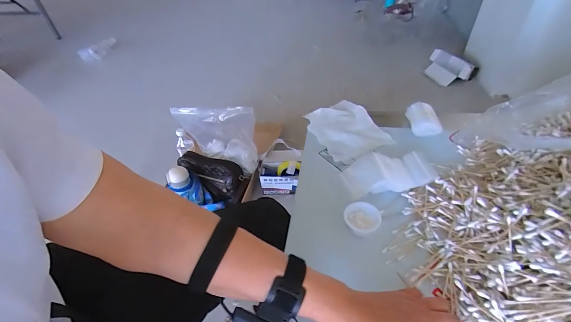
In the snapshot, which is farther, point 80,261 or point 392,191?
point 392,191

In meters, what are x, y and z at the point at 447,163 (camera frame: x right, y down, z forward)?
(0.298, 0.005, 0.529)

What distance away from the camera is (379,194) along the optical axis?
0.48m

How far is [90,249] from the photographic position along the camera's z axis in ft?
0.82

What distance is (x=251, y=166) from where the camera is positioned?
1.09 m

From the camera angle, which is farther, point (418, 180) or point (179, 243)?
point (418, 180)

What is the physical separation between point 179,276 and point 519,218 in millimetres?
407

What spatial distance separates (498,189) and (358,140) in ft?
0.83

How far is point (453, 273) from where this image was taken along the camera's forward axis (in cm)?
37.8

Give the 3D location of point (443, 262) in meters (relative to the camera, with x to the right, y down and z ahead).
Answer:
(0.216, 0.139, 0.393)

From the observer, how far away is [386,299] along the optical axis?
320mm

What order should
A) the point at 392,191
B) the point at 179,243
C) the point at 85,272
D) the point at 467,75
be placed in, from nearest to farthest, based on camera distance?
the point at 179,243 → the point at 85,272 → the point at 392,191 → the point at 467,75

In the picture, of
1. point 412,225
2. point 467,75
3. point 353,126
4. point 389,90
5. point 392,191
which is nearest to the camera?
point 412,225

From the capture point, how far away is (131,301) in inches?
14.76

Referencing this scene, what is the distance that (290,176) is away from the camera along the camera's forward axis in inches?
41.32

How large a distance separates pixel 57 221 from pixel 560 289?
484 millimetres

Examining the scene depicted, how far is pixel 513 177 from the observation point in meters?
0.43

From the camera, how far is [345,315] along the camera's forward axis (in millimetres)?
291

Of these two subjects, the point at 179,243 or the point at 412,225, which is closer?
the point at 179,243

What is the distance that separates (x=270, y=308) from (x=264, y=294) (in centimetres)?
2.8

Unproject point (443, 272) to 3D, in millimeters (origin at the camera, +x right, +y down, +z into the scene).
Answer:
(210, 149, 383)

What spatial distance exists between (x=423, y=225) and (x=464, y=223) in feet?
0.18

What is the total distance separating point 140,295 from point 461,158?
0.57 meters
